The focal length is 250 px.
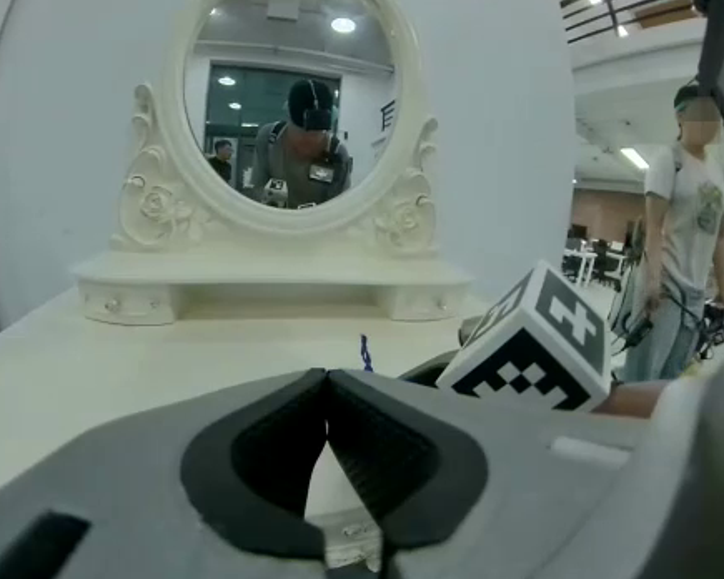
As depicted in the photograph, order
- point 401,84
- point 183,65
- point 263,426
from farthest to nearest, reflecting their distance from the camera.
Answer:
point 401,84 > point 183,65 > point 263,426

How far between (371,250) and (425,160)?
0.236 metres

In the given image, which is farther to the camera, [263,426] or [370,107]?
[370,107]

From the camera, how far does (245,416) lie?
69 millimetres

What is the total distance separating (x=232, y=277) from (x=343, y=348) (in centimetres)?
20.5

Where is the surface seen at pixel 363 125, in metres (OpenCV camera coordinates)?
(0.012, -0.343, 0.459)

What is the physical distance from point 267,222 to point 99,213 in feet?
1.167

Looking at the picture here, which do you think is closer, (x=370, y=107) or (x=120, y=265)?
(x=120, y=265)

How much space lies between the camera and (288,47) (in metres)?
0.341

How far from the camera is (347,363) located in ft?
1.167

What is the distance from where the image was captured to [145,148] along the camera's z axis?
30.2cm

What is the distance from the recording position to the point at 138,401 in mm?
203

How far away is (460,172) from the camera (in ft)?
1.916

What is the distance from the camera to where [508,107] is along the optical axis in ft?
1.856

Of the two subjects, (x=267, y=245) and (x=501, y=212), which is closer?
(x=267, y=245)

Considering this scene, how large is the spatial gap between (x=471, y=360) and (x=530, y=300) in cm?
4.1

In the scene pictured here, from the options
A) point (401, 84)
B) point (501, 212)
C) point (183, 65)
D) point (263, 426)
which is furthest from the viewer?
point (501, 212)

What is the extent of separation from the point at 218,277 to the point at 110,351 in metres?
0.195

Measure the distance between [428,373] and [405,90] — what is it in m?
0.555

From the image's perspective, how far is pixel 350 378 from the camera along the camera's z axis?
0.337 feet

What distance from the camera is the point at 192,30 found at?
245 millimetres

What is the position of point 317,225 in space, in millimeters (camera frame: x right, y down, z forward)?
(-87, -125, 469)

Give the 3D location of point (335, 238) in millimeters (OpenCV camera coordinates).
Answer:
(-54, -104, 505)
